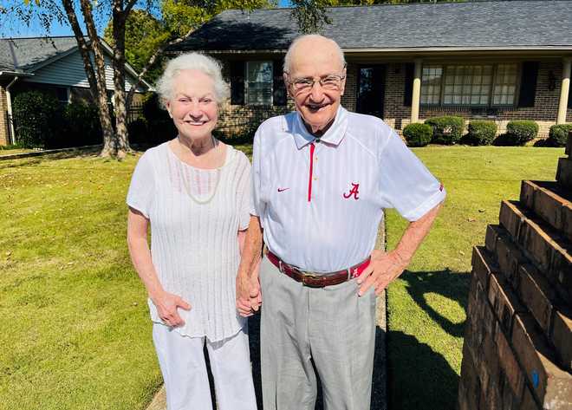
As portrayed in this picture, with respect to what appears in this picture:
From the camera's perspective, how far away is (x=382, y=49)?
15406 millimetres

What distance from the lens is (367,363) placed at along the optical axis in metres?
2.05

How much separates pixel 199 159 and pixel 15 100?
60.9ft

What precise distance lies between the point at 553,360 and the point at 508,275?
1.96 ft

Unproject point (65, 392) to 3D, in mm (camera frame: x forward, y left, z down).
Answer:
(3061, 1547, 1313)

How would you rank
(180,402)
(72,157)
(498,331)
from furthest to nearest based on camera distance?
(72,157), (180,402), (498,331)

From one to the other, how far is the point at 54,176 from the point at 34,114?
794 centimetres

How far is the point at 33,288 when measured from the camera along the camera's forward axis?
4699mm

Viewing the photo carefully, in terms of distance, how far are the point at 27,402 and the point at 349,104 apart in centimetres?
1560

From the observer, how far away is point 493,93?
1614 cm

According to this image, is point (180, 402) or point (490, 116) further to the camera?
point (490, 116)

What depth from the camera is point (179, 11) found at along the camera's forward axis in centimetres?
2166

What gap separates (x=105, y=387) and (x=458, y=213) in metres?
5.47

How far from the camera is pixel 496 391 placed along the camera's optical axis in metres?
1.79

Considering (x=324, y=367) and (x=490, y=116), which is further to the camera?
(x=490, y=116)

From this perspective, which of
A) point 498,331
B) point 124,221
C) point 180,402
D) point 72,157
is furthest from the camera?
point 72,157

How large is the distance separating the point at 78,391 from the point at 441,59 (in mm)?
16483

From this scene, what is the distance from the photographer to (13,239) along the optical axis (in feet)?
20.5

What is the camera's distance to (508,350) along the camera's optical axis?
1.66m

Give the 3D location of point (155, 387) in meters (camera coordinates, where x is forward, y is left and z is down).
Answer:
(3.09, 0.92, 1.29)

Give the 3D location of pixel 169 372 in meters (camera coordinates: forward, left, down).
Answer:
(2.21, 0.59, 0.85)

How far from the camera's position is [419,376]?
3105 mm
